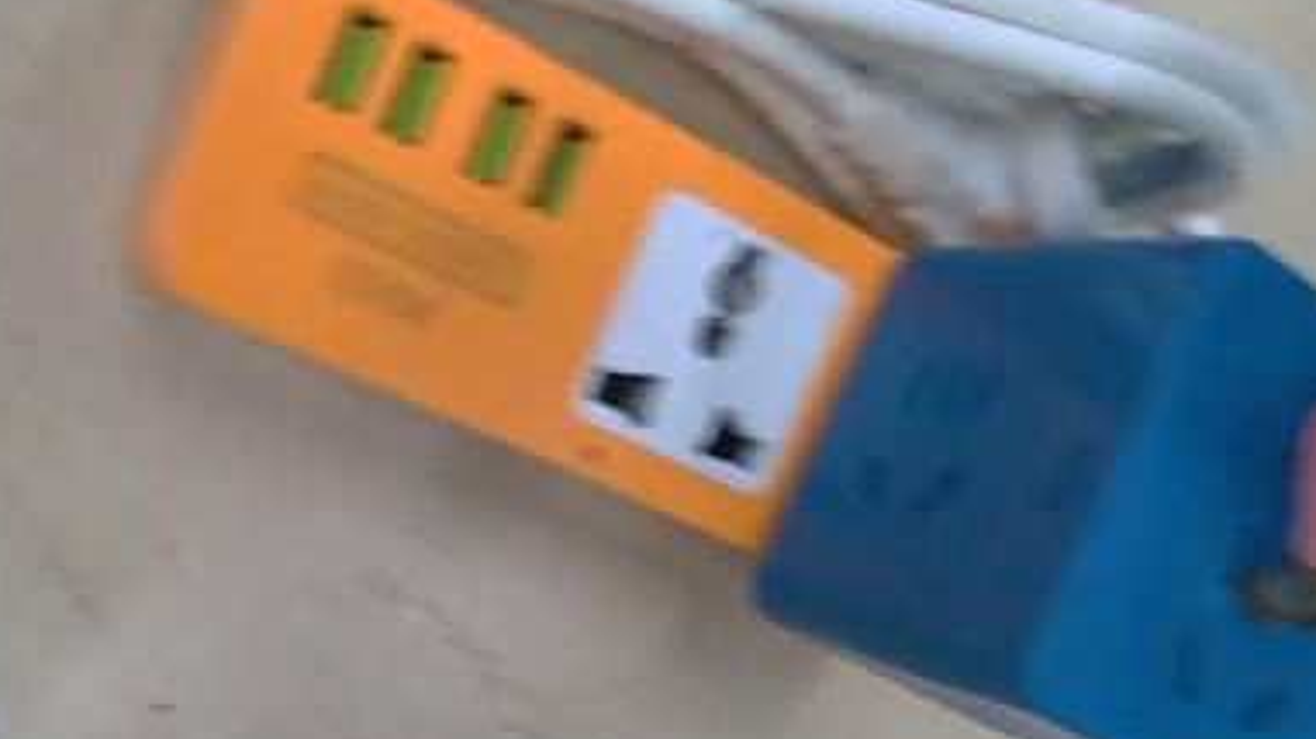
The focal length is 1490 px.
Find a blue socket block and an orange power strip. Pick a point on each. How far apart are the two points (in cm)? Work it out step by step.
Blue socket block: pixel (1041, 505), depth ≈ 17.1 cm
Orange power strip: pixel (430, 212), depth ≈ 19.4 cm
Offset across the image ≈ 8.1 cm
Depth offset = 19.4 − 17.1 = 2.3 cm
Distance = √(offset across the image² + depth offset²) = √(8.1² + 2.3²) = 8.4 cm
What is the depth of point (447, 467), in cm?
23.3
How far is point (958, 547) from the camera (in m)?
0.180
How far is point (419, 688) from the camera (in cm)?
23.8
